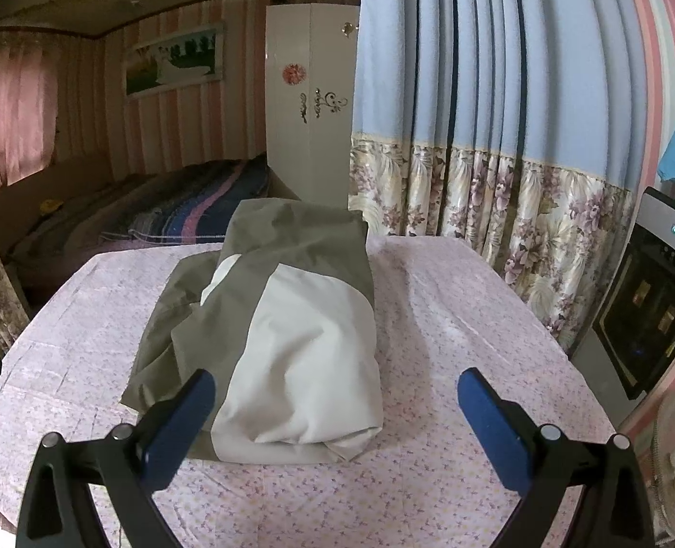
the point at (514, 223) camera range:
0.678 metres
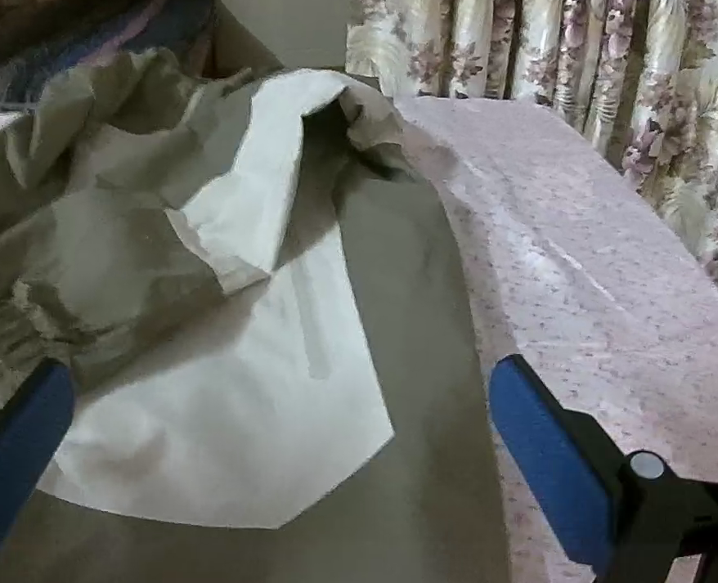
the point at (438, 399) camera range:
0.241 metres
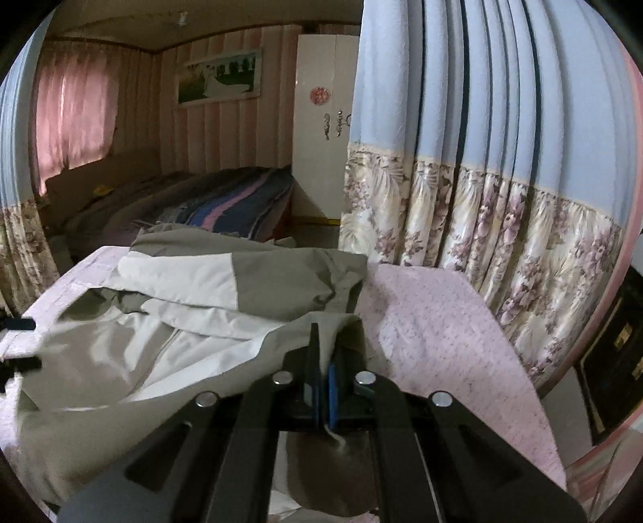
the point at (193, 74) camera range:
2.306 metres
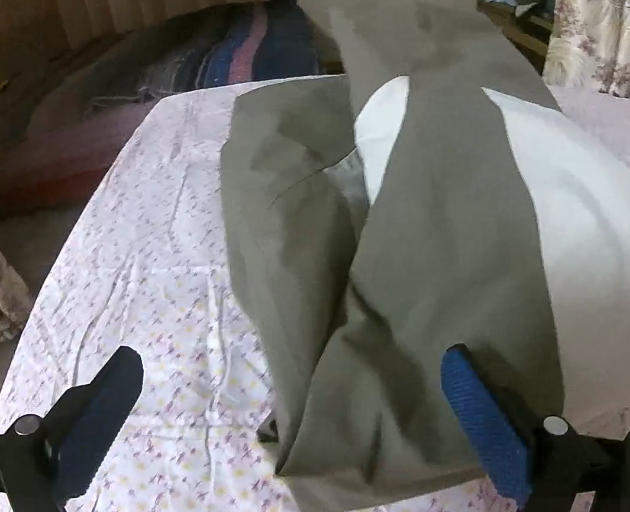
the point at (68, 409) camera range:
0.066 metres
